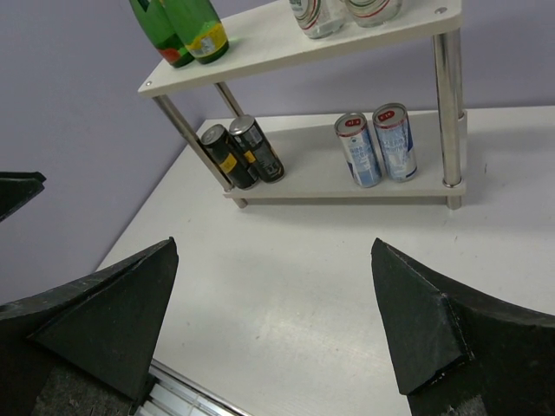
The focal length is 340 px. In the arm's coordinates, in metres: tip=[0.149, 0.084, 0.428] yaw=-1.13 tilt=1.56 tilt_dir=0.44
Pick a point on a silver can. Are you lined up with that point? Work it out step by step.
Silver can: pixel (351, 126)
Where the gripper would land, going straight down: (409, 405)
Error right in the picture ≈ 0.016 m (measured in the arm's xy plane; from this camera angle, the point appears left of the landing spot)
Error up in the picture ≈ 0.357 m
Picture right, in the arm's axes = (cos(yaw), sin(yaw)) = (cos(-1.13), sin(-1.13)) = (0.427, -0.904)
Picture up, in the arm's axes = (-sin(yaw), cos(yaw)) = (0.904, 0.427)
Move = error right × picture right + error up × picture up = 0.016 × (0.427, -0.904) + 0.357 × (0.904, 0.427) = (0.330, 0.138) m
Goal = tip + move = (0.149, 0.084) + (0.330, 0.138) = (0.479, 0.222) m
Length of the move = √(0.330² + 0.138²) = 0.358 m
Lined up (within 0.02 m)? 0.358 ≥ 0.02, so no
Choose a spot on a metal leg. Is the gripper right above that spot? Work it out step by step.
Metal leg: pixel (444, 51)
Where the gripper would land, going straight down: (409, 405)
Error right in the picture ≈ 0.146 m
Error up in the picture ≈ 0.299 m
Picture right, in the arm's axes = (cos(yaw), sin(yaw)) = (cos(-1.13), sin(-1.13)) = (0.427, -0.904)
Picture up, in the arm's axes = (-sin(yaw), cos(yaw)) = (0.904, 0.427)
Move = error right × picture right + error up × picture up = 0.146 × (0.427, -0.904) + 0.299 × (0.904, 0.427) = (0.333, -0.004) m
Goal = tip + move = (0.149, 0.084) + (0.333, -0.004) = (0.482, 0.080) m
Length of the move = √(0.333² + (-0.004)²) = 0.333 m
Lined up (within 0.02 m)? 0.333 ≥ 0.02, so no
